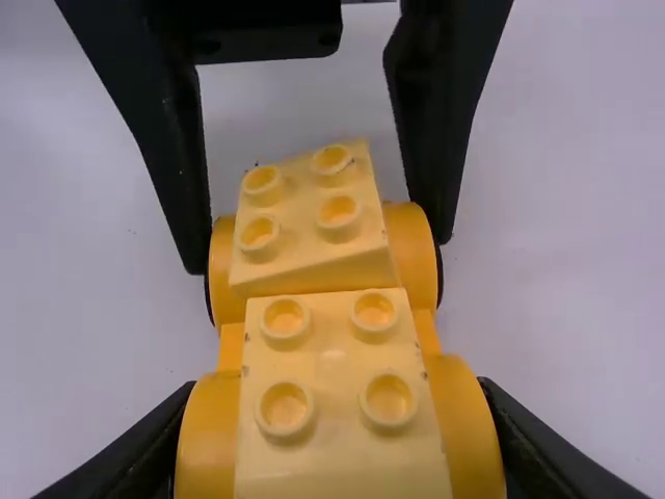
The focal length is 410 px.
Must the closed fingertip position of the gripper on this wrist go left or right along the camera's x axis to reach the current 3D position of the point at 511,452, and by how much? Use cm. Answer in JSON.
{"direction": "right", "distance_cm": 2.6}

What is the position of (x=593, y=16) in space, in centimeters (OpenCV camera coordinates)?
(17.5, -16.1, 27.2)

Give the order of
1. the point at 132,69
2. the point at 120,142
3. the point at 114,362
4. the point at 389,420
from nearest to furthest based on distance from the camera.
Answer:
the point at 389,420
the point at 132,69
the point at 114,362
the point at 120,142

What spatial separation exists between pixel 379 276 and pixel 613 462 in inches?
3.02

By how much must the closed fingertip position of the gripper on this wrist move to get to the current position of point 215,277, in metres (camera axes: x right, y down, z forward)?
(-0.030, -0.029, 0.006)

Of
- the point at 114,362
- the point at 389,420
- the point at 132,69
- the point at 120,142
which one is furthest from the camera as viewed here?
the point at 120,142

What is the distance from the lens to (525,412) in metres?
0.072

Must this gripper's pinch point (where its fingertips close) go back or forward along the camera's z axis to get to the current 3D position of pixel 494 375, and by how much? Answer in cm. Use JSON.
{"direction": "forward", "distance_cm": 1.9}

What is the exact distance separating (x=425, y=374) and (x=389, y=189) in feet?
0.340

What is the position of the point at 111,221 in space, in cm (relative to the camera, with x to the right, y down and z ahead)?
(-8.5, -1.2, 15.6)

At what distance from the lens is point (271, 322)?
80 mm

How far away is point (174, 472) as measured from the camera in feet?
0.205

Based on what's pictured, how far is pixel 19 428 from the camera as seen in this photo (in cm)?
10.7

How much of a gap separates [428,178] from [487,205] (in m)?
0.054

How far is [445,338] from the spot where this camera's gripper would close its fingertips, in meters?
0.043

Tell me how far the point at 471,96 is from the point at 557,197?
8.0cm

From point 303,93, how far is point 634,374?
185 millimetres

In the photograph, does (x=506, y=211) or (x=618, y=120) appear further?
(x=618, y=120)

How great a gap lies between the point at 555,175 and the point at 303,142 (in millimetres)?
109

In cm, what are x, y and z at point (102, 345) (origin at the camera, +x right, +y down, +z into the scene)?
(-7.0, 2.8, 12.2)

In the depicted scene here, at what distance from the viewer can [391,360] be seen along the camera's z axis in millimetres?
74

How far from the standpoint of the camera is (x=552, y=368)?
4.53 inches

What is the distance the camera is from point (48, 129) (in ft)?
0.644

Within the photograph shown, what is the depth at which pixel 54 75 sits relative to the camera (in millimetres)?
232

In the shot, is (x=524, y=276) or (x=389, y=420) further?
(x=524, y=276)

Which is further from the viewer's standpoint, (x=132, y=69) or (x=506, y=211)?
(x=506, y=211)

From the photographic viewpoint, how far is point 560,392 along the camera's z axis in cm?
11.1
